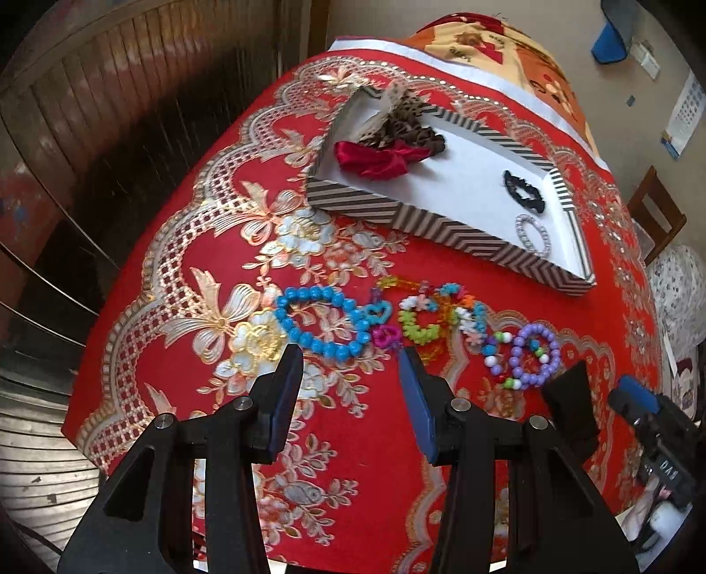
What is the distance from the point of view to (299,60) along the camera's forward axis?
57.9 cm

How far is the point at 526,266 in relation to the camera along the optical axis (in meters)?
0.226

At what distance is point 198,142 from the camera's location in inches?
15.07

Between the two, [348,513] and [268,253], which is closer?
[348,513]

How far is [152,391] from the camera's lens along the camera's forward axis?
156 mm

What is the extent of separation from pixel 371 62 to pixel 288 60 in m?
0.347

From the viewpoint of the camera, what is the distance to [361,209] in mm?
225

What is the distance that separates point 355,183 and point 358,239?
2.62 inches

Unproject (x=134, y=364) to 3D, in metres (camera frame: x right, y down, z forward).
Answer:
(-0.171, 0.059, 0.161)

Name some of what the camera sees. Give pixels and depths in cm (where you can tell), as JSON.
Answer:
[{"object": "striped tray", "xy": [441, 224], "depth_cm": 21.4}, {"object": "blue bead bracelet", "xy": [322, 320]}, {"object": "black scrunchie", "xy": [525, 190], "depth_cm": 30.7}, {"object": "silver bracelet", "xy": [532, 233]}, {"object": "wooden chair", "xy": [657, 215]}, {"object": "red scrunchie", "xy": [376, 156], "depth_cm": 24.4}]

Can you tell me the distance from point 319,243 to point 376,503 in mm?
208

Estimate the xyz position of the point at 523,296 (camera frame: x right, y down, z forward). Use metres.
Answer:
(0.175, 0.007, 0.234)

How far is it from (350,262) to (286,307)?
2.53 inches

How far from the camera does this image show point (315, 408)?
173 mm

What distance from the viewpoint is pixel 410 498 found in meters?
0.151

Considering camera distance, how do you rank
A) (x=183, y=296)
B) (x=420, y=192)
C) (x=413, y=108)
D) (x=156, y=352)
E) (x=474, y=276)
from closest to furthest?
(x=156, y=352) → (x=183, y=296) → (x=474, y=276) → (x=420, y=192) → (x=413, y=108)

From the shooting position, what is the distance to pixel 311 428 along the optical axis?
167 mm

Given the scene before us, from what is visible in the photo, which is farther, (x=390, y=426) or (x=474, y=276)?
(x=474, y=276)
